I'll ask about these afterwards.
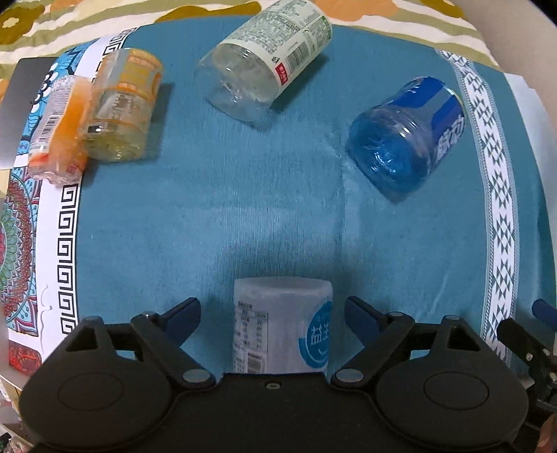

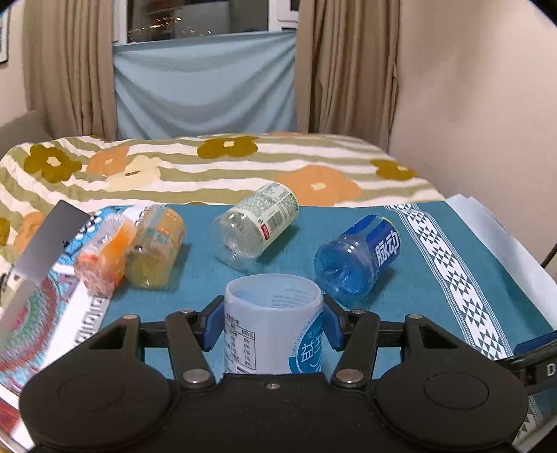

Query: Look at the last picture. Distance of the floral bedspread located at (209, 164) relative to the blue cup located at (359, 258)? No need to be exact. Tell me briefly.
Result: About 33 inches apart.
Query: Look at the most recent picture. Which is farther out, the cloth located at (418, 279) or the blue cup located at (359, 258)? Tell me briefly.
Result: Farther: the cloth
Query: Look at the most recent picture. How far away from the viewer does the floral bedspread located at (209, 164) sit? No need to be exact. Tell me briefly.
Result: Roughly 37 inches from the viewpoint.
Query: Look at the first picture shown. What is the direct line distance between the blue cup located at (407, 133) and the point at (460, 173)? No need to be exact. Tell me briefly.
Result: My estimate is 5 inches.
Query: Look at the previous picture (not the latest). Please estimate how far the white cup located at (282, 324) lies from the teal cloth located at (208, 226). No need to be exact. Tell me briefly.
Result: It comes to 4 inches.
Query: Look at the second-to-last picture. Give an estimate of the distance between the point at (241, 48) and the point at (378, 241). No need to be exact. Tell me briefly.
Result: I'd say 7 inches.
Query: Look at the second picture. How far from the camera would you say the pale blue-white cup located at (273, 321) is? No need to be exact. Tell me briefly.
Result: Looks like 4 inches.
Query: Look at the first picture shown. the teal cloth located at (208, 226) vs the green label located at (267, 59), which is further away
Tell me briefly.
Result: It would be the teal cloth.
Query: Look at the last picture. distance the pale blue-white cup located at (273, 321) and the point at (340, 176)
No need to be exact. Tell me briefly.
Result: Straight line: 33 inches.
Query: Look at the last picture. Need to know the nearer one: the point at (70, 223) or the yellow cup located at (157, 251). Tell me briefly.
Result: The yellow cup located at (157, 251) is closer to the camera.
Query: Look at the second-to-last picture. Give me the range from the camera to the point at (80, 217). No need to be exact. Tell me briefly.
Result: Looks like 7 inches.
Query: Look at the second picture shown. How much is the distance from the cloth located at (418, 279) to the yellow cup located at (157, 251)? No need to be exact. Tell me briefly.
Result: That's roughly 12 inches.
